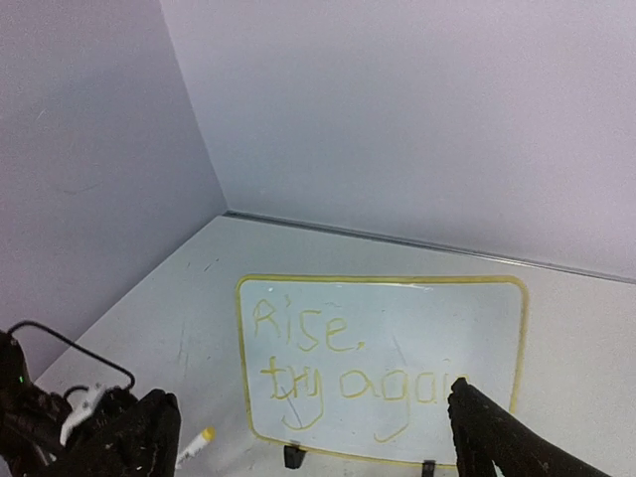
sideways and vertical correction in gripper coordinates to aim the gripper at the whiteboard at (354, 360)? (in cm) 4.1 cm right / 16.1 cm down
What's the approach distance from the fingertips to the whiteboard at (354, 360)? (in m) 0.173 m
